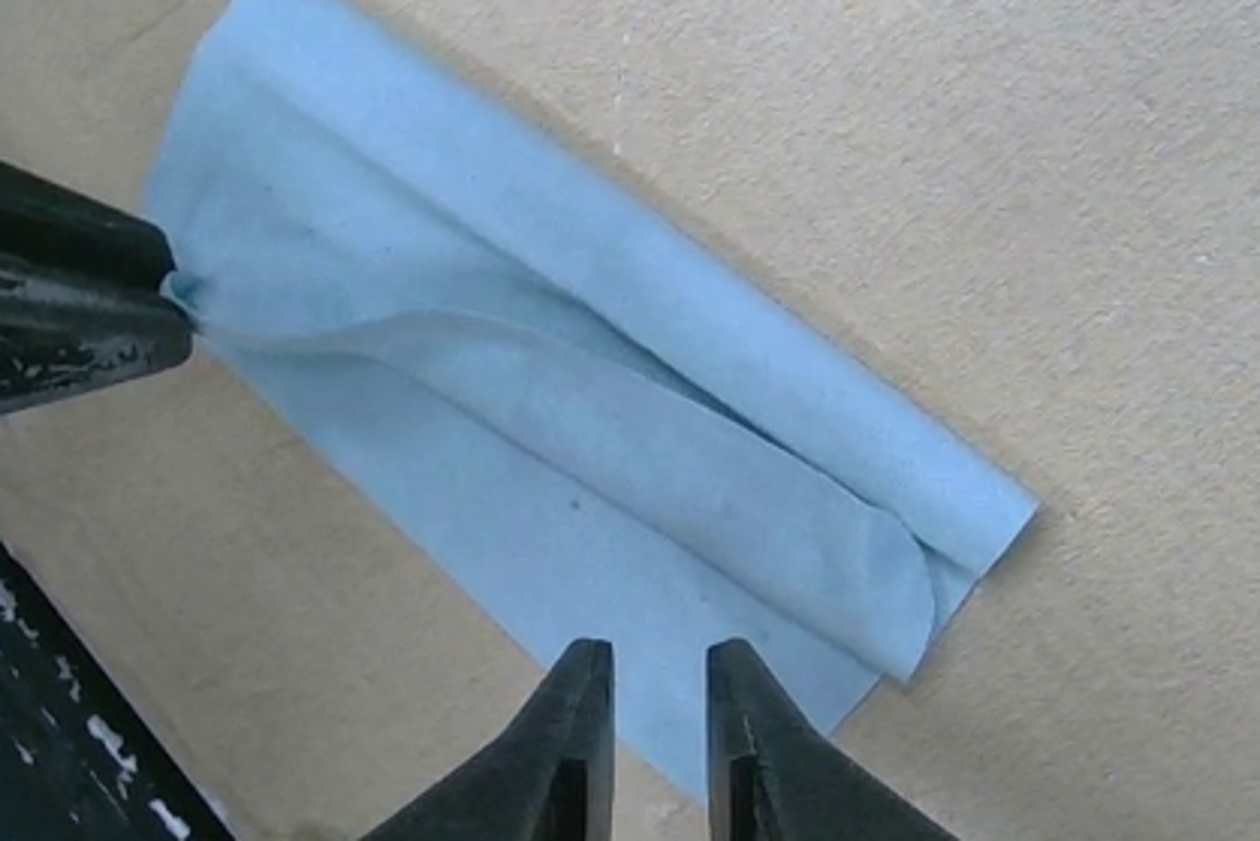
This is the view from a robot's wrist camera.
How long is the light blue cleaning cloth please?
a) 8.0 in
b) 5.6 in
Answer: b) 5.6 in
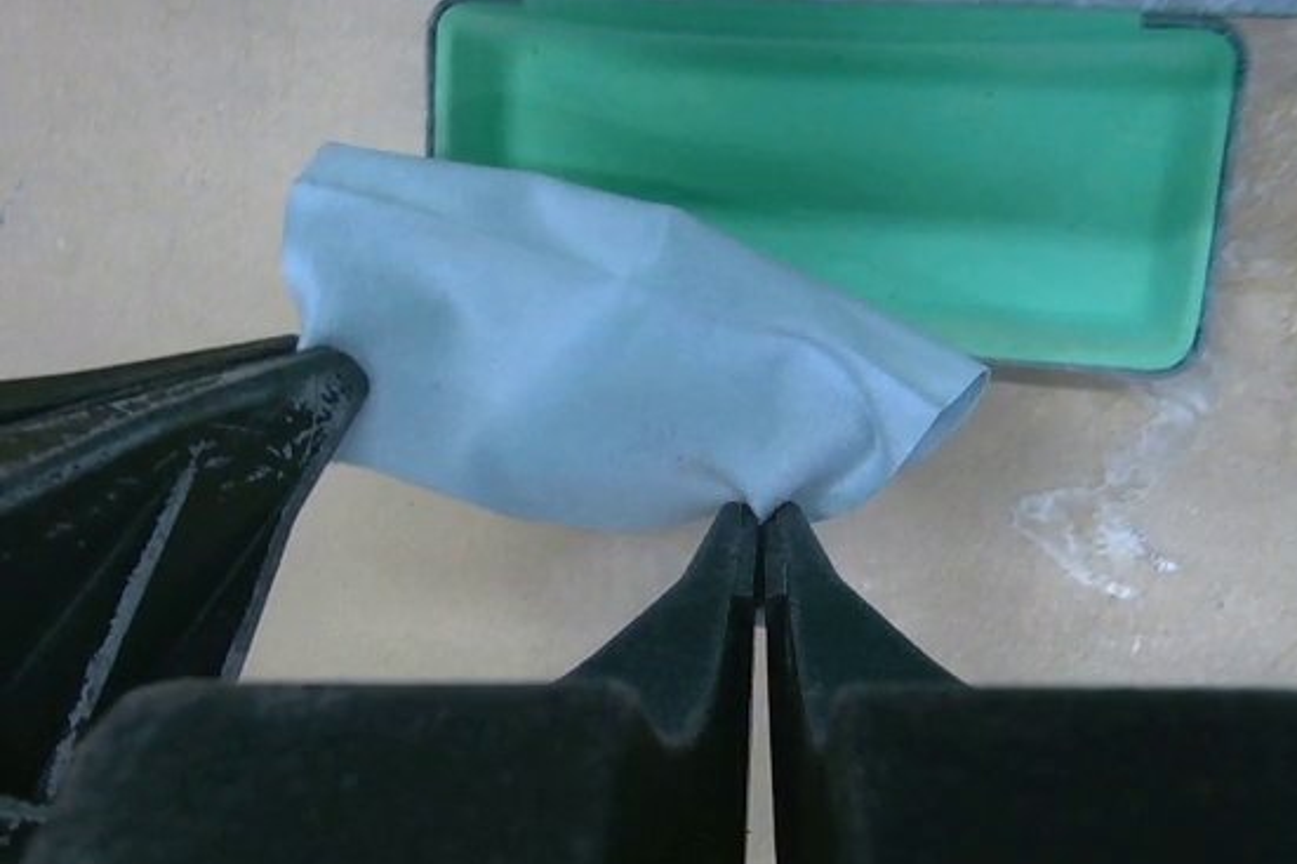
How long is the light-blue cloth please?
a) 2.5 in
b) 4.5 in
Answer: b) 4.5 in
